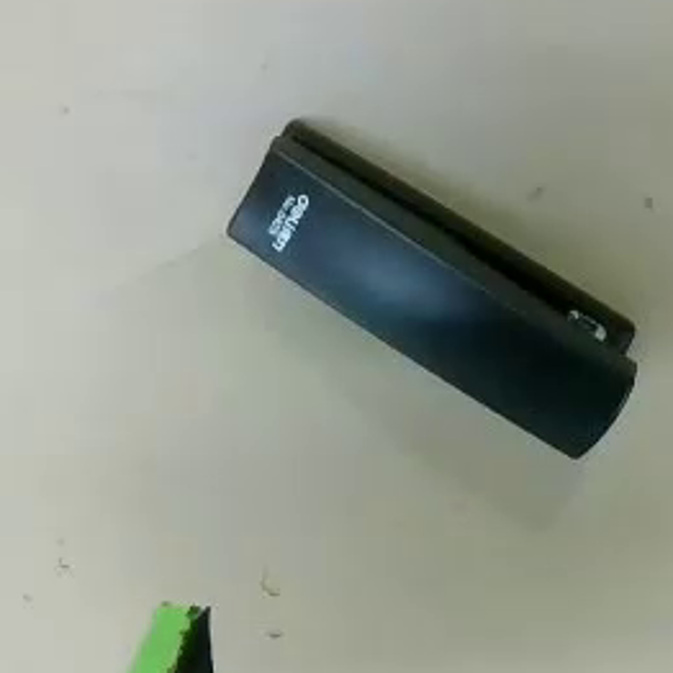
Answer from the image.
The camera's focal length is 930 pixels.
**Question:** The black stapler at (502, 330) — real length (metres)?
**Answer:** 0.110

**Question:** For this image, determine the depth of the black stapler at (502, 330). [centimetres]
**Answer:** 23.1

